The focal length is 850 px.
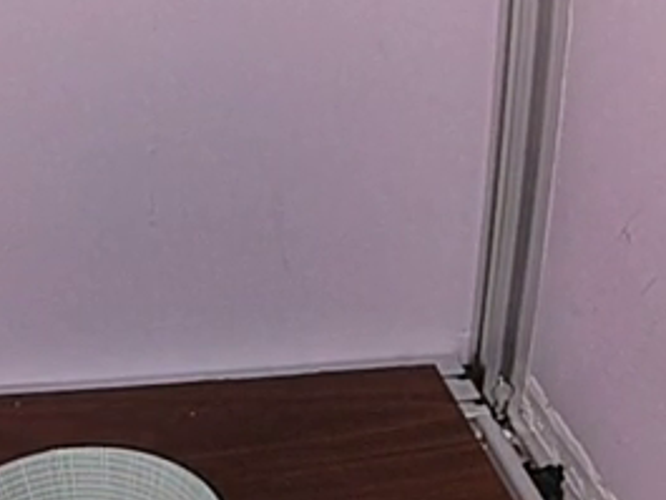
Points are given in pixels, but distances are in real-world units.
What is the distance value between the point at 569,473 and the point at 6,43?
1.287ft

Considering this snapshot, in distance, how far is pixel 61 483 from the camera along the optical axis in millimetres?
308

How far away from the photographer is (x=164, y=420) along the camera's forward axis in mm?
441

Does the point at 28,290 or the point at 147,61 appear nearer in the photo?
the point at 147,61

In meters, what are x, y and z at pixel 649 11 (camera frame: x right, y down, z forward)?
(0.147, -0.114, 0.373)

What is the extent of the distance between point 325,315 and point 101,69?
0.198 meters

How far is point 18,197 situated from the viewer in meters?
0.456

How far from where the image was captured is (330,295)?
20.28 inches

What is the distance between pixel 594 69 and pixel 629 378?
161 mm

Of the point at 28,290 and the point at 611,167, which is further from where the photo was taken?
the point at 28,290

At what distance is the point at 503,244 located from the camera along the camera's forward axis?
1.663ft

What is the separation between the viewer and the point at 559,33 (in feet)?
1.493

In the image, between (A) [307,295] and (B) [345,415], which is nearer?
(B) [345,415]

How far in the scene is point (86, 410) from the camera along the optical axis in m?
0.448

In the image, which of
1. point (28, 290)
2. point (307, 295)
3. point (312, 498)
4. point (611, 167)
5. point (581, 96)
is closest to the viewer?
point (312, 498)

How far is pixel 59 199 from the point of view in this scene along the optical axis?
0.461 meters

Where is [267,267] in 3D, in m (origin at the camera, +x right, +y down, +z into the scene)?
(-0.038, 0.010, 0.501)

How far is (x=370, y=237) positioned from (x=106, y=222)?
15.4 cm

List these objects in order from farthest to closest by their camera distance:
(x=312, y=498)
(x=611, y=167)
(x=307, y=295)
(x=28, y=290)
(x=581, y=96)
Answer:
(x=307, y=295) > (x=28, y=290) > (x=581, y=96) > (x=611, y=167) > (x=312, y=498)

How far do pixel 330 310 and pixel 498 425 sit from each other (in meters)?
0.124

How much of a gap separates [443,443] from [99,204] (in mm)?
229

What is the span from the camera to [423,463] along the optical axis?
16.37 inches

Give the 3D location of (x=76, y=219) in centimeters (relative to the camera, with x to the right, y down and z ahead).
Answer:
(-14.4, -1.8, 46.8)
